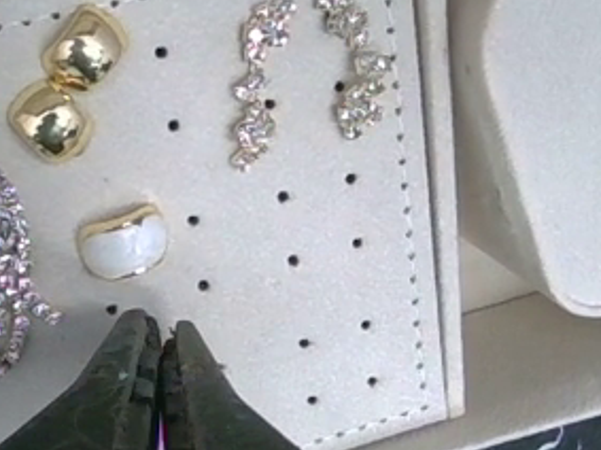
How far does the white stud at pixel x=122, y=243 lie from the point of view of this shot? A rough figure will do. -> Estimated at 14 centimetres.
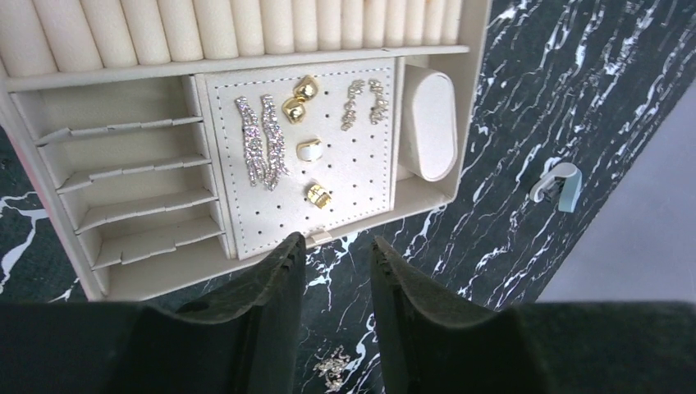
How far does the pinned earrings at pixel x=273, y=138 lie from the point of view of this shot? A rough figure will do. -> Estimated at 17 centimetres.
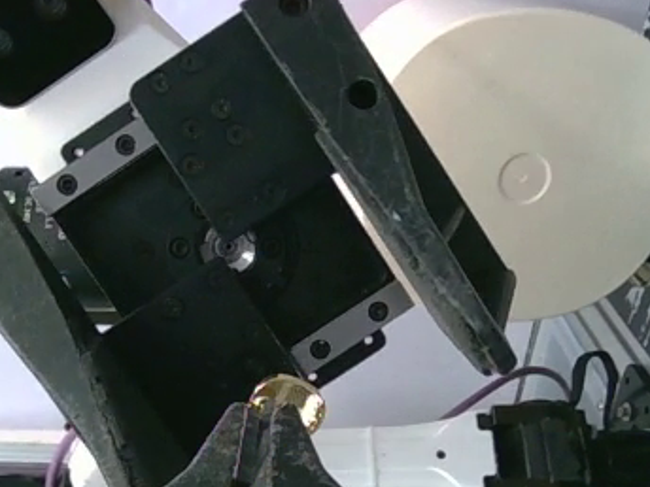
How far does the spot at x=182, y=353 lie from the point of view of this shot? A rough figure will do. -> Estimated at 23 centimetres.
